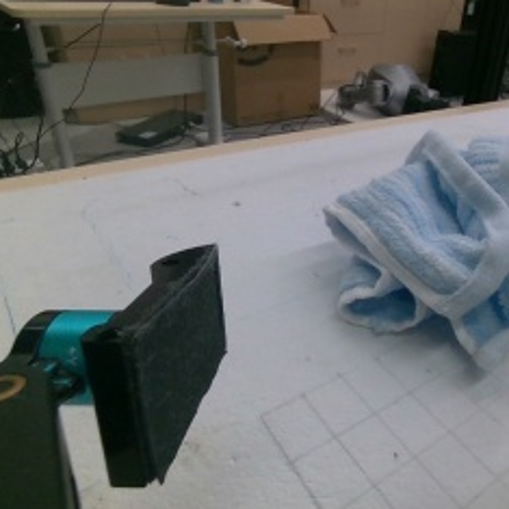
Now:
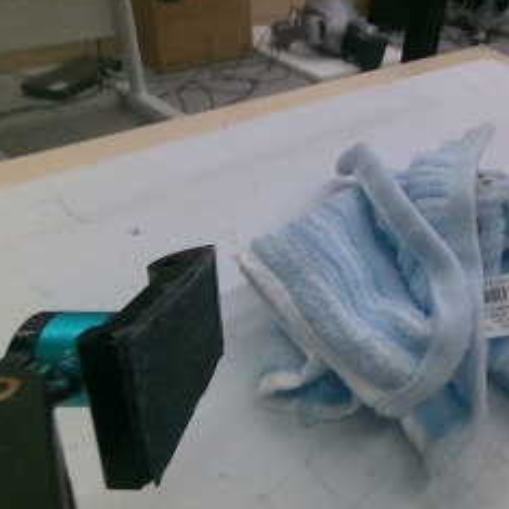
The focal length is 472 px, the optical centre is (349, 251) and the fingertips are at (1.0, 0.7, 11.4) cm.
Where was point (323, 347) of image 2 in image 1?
[395, 263]
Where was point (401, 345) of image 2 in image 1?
[458, 261]
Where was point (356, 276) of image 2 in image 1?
[422, 216]
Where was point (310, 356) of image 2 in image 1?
[383, 272]
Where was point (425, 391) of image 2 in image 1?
[476, 294]
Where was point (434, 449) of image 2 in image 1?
[482, 347]
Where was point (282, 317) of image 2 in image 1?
[362, 245]
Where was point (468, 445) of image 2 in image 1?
out of view
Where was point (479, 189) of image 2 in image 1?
out of view
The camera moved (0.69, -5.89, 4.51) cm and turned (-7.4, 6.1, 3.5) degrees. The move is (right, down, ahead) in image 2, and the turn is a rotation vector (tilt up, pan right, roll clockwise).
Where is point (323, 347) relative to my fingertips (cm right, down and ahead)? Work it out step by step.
In image 1: (395, 263)
Lens distortion: small
With the camera's turn undone = (395, 263) rotated by (7.4, -6.1, -3.5) degrees = (343, 201)
Shift in y = 201 - 347 = -146 px
Pixels from centre = 201 - 251 = -50 px
Depth = (focal length * move down - pixels from centre * move ahead) / shift = (472 * (-5.89) - (-50) * 4.51) / (-146) = (-2780.08 - (-225.5)) / (-146) = -2554.58 / (-146) = 17.5 cm
Right of the camera = (x - centre x) * depth / focal length = (323 - 349) * 17.5 / 472 = -1.0 cm
Down from the camera = (y - centre y) * depth / focal length = (347 - 251) * 17.5 / 472 = 3.6 cm
From the fingertips = (right, down, depth) - fingertips = (-1.0, 3.6, 17.5) - (1.0, 0.7, 11.4) = (-2.0, 2.9, 6.1) cm
Between the fingers? no
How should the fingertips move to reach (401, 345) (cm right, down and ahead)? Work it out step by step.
In image 1: (458, 261)
Lens distortion: small
With the camera's turn undone = (458, 261) rotated by (7.4, -6.1, -3.5) degrees = (405, 195)
Shift in y = 195 - 345 = -150 px
Pixels from centre = 195 - 251 = -56 px
Depth = (focal length * move down - pixels from centre * move ahead) / shift = (472 * (-5.89) - (-56) * 4.51) / (-150) = (-2780.08 - (-252.56)) / (-150) = -2527.52 / (-150) = 16.9 cm
Right of the camera = (x - centre x) * depth / focal length = (401 - 349) * 16.9 / 472 = 1.9 cm
Down from the camera = (y - centre y) * depth / focal length = (345 - 251) * 16.9 / 472 = 3.4 cm
From the fingertips = (right, down, depth) - fingertips = (1.9, 3.4, 16.9) - (1.0, 0.7, 11.4) = (0.9, 2.7, 5.5) cm
Between the fingers? no
